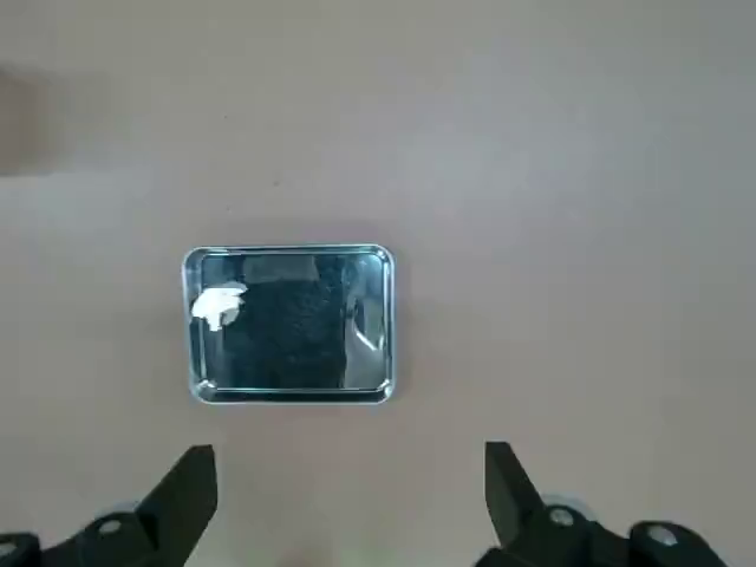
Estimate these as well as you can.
Would you need to slide right to line up with the metal tray located at (289, 324)?
Answer:
Nope
Tell me how much farther the gripper must advance to line up with the metal tray located at (289, 324). Give it in cm. Number only.
Answer:
43.1
